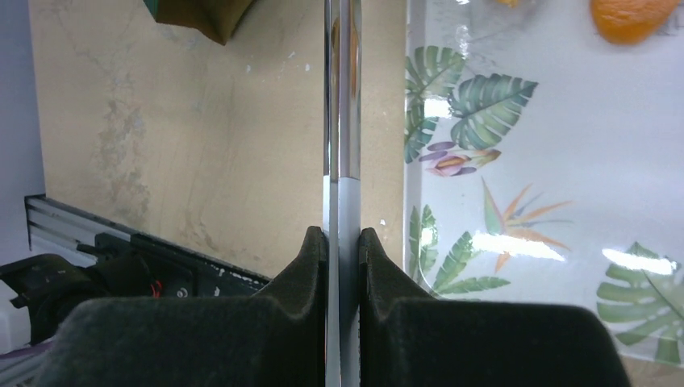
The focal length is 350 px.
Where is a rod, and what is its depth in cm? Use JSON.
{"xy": [338, 24], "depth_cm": 13.4}
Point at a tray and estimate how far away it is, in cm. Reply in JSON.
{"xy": [544, 128], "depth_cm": 25.5}
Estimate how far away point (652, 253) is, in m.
0.241
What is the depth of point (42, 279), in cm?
35.6
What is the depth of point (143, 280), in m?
0.454
